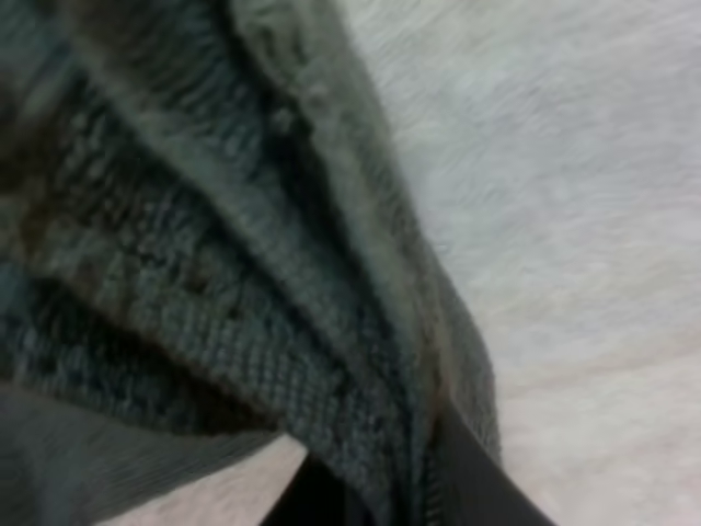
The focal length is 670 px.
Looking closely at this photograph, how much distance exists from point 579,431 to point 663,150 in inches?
4.37

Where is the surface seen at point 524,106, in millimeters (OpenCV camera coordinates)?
(53, -56, 221)

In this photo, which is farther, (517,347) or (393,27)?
(517,347)

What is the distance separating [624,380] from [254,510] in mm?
148

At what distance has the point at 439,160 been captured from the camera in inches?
8.70

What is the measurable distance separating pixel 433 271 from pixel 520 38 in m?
0.080

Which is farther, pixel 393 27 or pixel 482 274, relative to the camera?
pixel 482 274

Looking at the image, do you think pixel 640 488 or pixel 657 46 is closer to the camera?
pixel 657 46

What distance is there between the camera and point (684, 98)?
0.231 metres

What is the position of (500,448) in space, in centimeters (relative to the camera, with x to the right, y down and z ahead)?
(5.2, 6.7, 25.8)

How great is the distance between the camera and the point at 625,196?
0.782 ft

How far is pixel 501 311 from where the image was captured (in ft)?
0.795

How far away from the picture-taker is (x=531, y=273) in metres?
0.240

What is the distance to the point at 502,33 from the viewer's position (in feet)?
0.698

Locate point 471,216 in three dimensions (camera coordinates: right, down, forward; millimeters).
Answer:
(37, -20, 229)

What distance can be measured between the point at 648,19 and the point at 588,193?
2.33 inches

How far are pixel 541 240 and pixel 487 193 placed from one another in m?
0.028

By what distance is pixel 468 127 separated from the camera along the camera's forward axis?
0.720ft

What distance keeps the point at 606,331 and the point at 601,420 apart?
0.038m

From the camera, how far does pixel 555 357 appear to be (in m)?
0.253

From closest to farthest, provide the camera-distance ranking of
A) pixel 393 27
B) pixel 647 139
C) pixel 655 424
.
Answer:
pixel 393 27 → pixel 647 139 → pixel 655 424

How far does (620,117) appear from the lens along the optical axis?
22.9cm

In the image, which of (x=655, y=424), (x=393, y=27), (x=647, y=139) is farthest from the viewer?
(x=655, y=424)
